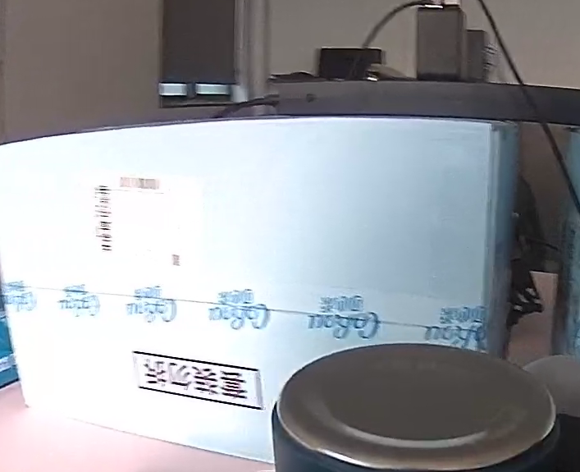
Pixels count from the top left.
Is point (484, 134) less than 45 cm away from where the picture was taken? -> yes
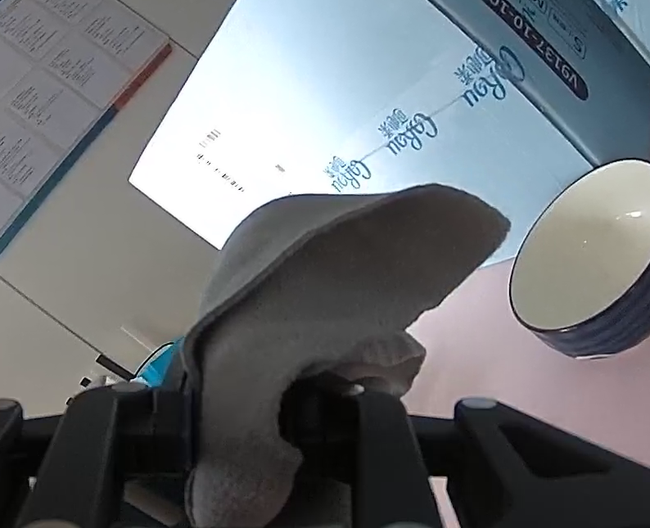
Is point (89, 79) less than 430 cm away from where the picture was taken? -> yes
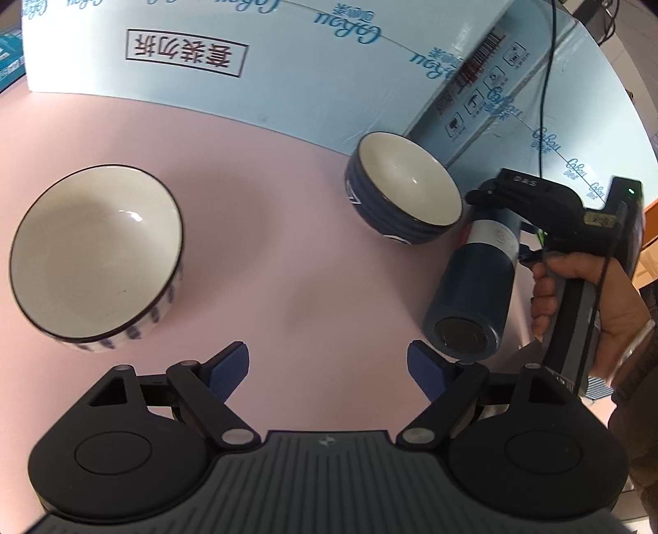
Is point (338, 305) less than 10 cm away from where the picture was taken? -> no
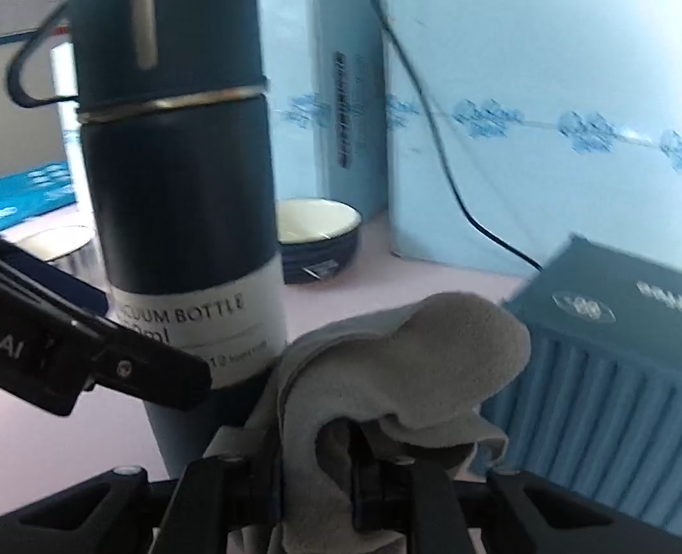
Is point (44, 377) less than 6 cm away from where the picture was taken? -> no
